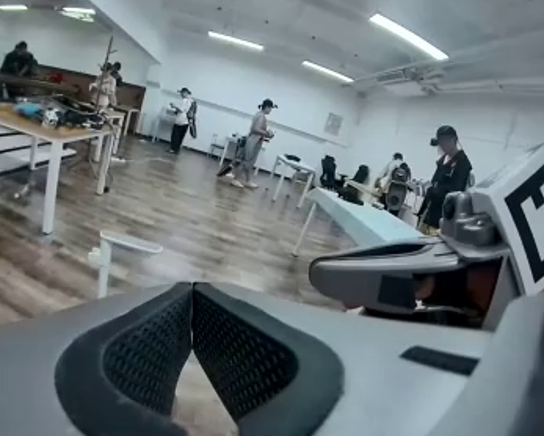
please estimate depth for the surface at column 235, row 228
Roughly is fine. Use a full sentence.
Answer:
The camera is separated from the surface at column 235, row 228 by 2.7 meters.
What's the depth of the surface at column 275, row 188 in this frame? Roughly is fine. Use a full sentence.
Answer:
The camera sees the surface at column 275, row 188 at a depth of 5.4 meters.
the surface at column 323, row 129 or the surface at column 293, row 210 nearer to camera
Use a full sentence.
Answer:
Depth-wise, of the surface at column 323, row 129 and the surface at column 293, row 210, the nearer is the surface at column 293, row 210.
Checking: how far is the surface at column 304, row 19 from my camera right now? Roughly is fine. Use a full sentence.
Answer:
The camera is separated from the surface at column 304, row 19 by 3.6 meters.
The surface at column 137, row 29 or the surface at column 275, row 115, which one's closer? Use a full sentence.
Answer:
The surface at column 275, row 115 and the surface at column 137, row 29 differ in depth, and the closer of them is the surface at column 137, row 29.
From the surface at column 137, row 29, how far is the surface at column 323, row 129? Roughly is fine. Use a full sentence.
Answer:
The estimated distance from the surface at column 323, row 129 to the surface at column 137, row 29 is 5.1 meters.
